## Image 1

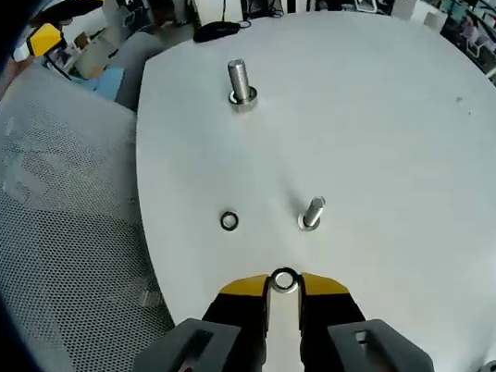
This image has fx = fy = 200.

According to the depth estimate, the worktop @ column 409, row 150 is 17.6 centimetres from the camera.
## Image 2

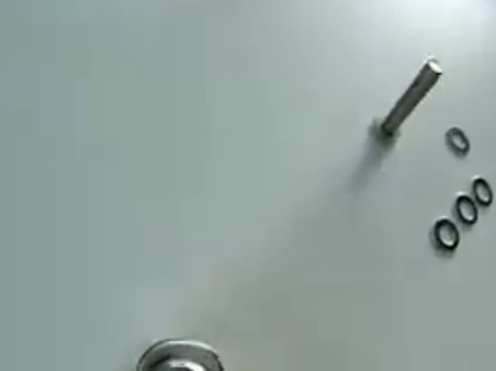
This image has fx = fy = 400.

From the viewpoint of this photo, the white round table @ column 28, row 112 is 18.8 centimetres away.
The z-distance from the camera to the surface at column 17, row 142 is 18.0 centimetres.
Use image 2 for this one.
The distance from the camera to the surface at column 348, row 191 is 19.9 centimetres.
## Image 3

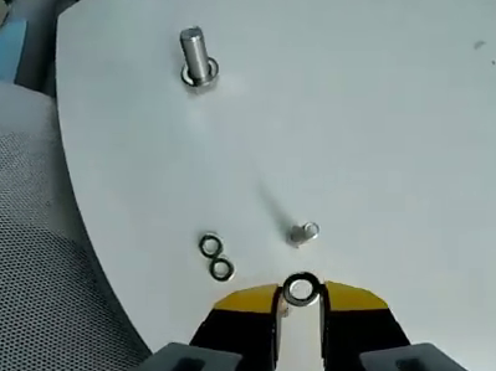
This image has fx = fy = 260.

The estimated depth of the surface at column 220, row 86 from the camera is 23.6 centimetres.
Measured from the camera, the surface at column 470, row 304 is 17.0 centimetres away.
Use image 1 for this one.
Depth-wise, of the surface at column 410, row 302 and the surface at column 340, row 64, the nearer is the surface at column 410, row 302.
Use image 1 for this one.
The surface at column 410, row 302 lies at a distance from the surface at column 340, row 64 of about 34.9 centimetres.
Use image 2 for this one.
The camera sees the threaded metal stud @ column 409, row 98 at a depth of 18.4 centimetres.
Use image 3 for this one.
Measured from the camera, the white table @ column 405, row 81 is 23.4 centimetres away.
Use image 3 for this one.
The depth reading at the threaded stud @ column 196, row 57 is 19.6 centimetres.
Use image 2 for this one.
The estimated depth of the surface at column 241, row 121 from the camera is 20.4 centimetres.
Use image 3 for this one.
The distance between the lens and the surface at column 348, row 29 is 25.5 centimetres.
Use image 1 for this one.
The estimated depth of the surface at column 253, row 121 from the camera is 22.6 centimetres.
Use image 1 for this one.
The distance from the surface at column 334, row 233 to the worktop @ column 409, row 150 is 14.7 centimetres.
